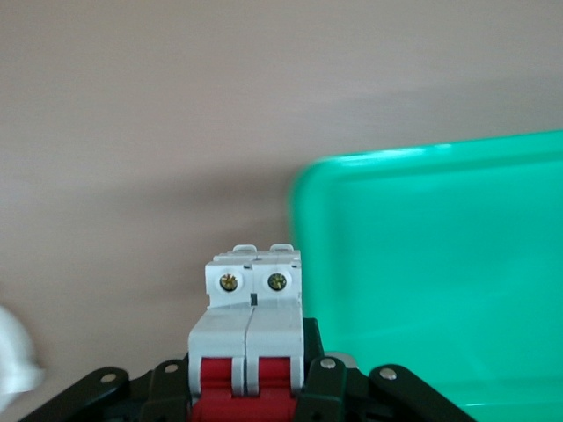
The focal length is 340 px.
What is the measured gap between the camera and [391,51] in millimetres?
261

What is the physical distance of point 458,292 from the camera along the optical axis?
0.29 metres

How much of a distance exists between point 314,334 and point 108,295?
243 millimetres

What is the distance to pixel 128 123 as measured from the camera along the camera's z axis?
0.922ft

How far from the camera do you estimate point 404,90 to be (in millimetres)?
266

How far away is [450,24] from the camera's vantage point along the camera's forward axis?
0.26 m

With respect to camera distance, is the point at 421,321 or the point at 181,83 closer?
the point at 181,83

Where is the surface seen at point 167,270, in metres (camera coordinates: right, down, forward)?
(-0.103, 0.052, 0.302)

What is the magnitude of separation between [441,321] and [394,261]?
0.230 ft

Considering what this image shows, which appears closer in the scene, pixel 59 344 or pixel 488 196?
pixel 488 196

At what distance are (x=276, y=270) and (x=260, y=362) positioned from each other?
0.115 ft

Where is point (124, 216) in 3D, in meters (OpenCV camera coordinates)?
(-0.139, 0.004, 0.295)

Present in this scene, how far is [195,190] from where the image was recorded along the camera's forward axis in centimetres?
28.8

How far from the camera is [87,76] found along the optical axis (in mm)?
276

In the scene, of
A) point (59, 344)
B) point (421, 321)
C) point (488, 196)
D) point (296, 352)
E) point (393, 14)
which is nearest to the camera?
point (296, 352)

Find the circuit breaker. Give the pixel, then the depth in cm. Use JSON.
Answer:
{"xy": [252, 308], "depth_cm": 12.7}

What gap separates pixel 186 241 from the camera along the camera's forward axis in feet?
0.97

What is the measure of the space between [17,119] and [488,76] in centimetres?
38.5
